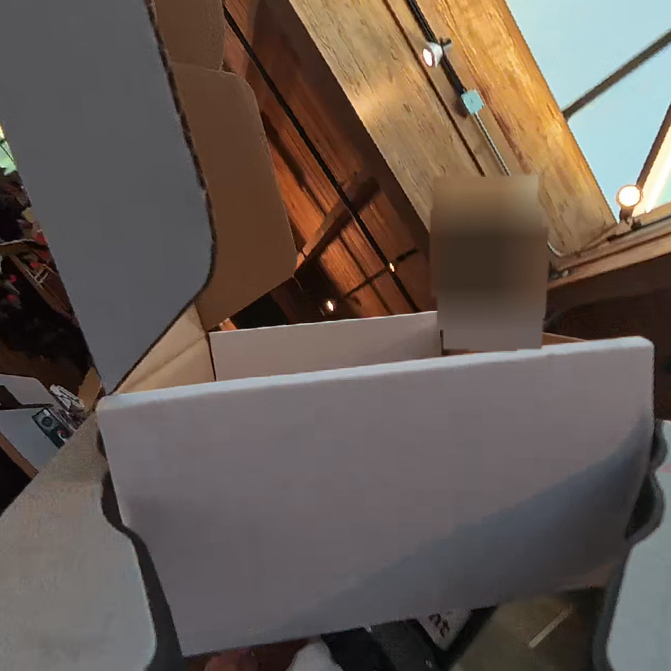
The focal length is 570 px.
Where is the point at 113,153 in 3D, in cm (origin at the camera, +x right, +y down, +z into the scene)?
(-3.2, -2.5, 9.6)

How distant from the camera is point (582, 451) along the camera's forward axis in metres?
0.11

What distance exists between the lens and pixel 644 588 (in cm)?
7.1

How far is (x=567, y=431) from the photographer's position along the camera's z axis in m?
0.11

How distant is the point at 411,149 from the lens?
3.45m

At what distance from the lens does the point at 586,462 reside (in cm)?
10.7

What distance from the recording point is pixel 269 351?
0.771 feet

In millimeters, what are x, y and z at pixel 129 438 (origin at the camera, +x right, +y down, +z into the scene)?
(-35, 19, 99)

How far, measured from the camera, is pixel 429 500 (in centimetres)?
10.5

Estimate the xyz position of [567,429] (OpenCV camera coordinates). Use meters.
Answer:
(0.045, 0.019, 0.106)

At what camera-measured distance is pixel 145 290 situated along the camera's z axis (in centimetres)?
9.9

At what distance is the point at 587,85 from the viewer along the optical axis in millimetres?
3804
